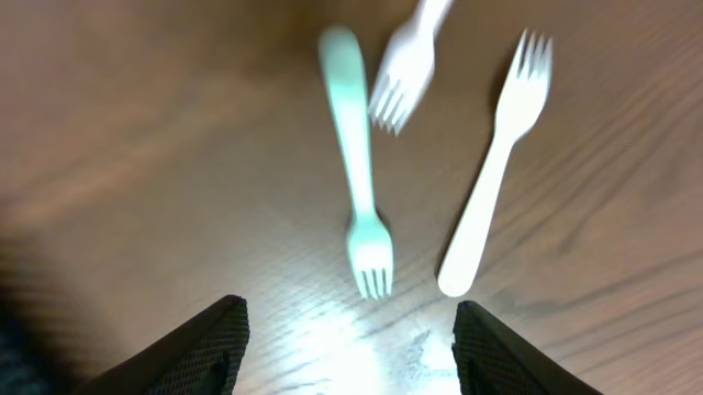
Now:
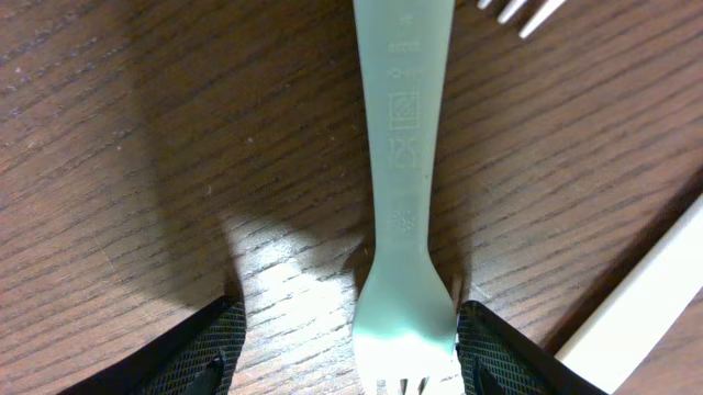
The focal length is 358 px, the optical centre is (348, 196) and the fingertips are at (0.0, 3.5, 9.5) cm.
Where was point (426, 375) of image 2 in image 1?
[384, 267]
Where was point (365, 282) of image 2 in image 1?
[350, 229]
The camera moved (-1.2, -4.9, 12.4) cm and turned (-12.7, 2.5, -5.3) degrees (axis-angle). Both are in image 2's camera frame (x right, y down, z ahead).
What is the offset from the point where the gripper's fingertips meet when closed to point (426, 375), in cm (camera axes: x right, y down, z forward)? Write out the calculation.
In image 1: (384, 267)
Lens distortion: small
Corrected for the turn = (384, 267) rotated by (12.7, -2.5, 5.3) degrees = (365, 189)
Disparity in y = 189 - 375 = -186 px
Pixels from centre = 189 - 196 = -7 px
Depth = (focal length · move down - pixels from centre · move ahead) / disparity = (358 · (-4.9) - (-7) · 12.4) / (-186) = (-1754.2 - (-86.8)) / (-186) = -1667.4 / (-186) = 9.0 cm
Right of the camera = (x - centre x) · depth / focal length = (426 - 348) · 9.0 / 358 = 2.0 cm
Down from the camera = (y - centre y) · depth / focal length = (375 - 196) · 9.0 / 358 = 4.5 cm
From the fingertips = (right, down, depth) - fingertips = (2.0, 4.5, 9.0) - (0.0, 3.5, 9.5) = (2.0, 1.0, -0.5) cm
Between the fingers? maybe
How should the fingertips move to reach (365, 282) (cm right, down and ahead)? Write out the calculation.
In image 1: (350, 229)
Lens distortion: small
Corrected for the turn = (350, 229) rotated by (12.7, -2.5, 5.3) degrees = (335, 149)
Disparity in y = 149 - 282 = -133 px
Pixels from centre = 149 - 196 = -47 px
Depth = (focal length · move down - pixels from centre · move ahead) / disparity = (358 · (-4.9) - (-47) · 12.4) / (-133) = (-1754.2 - (-582.8)) / (-133) = -1171.4 / (-133) = 8.8 cm
Right of the camera = (x - centre x) · depth / focal length = (365 - 348) · 8.8 / 358 = 0.4 cm
Down from the camera = (y - centre y) · depth / focal length = (282 - 196) · 8.8 / 358 = 2.1 cm
From the fingertips = (right, down, depth) - fingertips = (0.4, 2.1, 8.8) - (0.0, 3.5, 9.5) = (0.4, -1.4, -0.7) cm
Between the fingers? maybe
